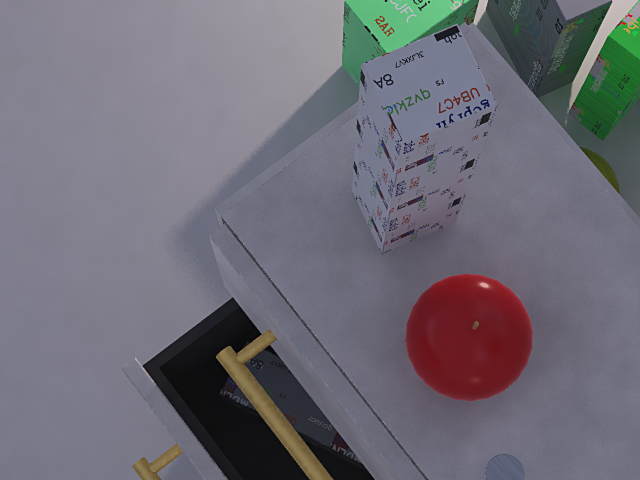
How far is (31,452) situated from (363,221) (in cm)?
54.7

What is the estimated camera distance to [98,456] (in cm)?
126.7

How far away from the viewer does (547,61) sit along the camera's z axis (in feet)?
4.09

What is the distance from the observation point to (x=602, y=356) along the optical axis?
81.4 centimetres

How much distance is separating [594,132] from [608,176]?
0.09 m

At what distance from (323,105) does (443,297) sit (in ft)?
1.95

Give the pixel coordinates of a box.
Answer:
(419, 136)

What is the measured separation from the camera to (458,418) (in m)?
0.81

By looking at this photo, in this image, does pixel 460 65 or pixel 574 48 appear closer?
pixel 460 65

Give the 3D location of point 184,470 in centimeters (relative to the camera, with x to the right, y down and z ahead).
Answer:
(-11.5, 19.5, 126.4)

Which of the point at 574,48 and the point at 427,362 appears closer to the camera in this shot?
the point at 427,362

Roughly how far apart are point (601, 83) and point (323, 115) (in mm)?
253

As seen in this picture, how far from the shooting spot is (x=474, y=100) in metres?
0.63

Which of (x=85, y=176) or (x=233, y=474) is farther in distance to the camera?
(x=85, y=176)

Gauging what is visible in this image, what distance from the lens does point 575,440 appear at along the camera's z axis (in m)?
0.80

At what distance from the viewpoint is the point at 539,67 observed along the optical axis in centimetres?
127.5

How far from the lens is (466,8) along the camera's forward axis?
3.986 feet

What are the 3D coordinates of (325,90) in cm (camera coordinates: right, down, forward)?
(0.5, -13.4, 134.2)
